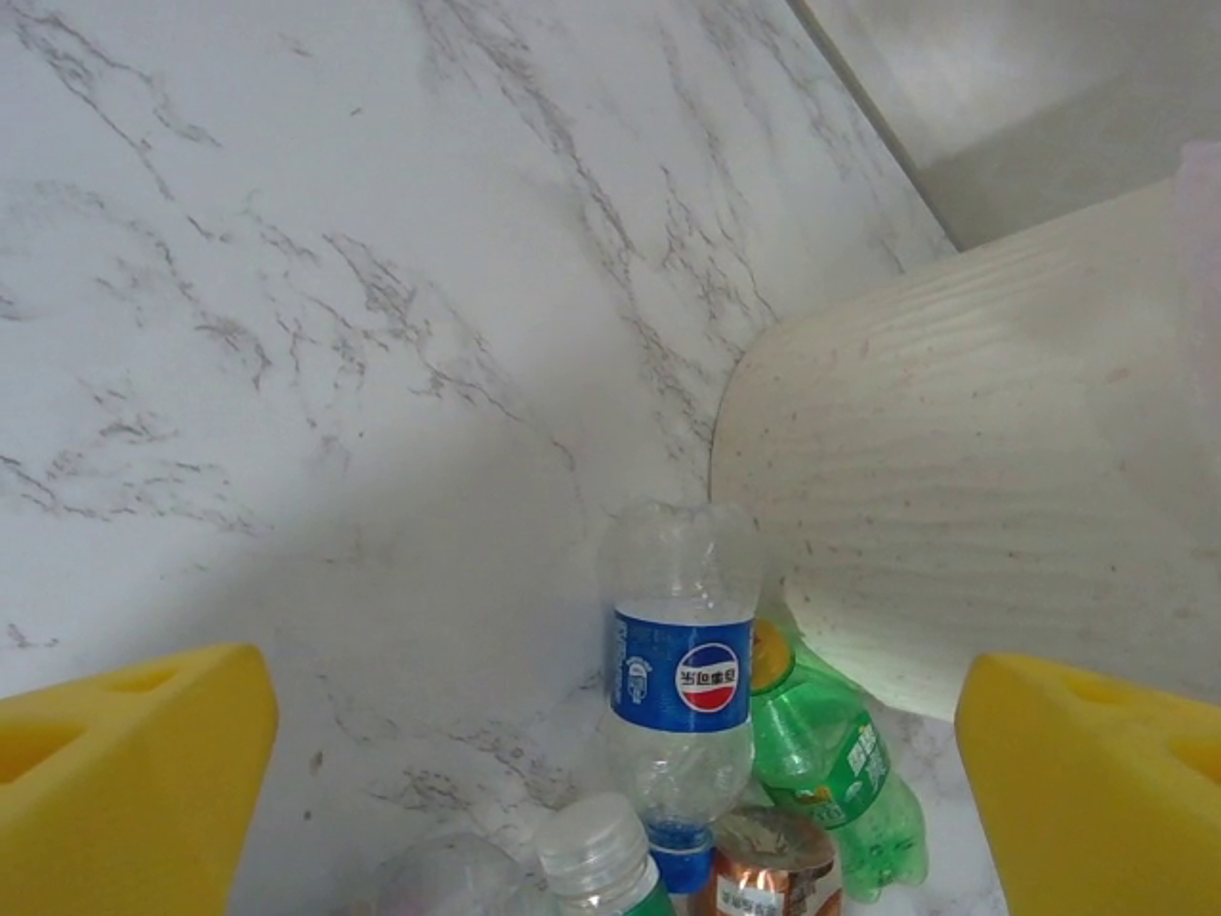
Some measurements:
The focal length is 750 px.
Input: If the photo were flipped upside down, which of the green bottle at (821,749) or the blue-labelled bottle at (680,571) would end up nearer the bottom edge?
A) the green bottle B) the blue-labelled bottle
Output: B) the blue-labelled bottle
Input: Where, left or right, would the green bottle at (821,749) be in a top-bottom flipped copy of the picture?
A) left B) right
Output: B) right
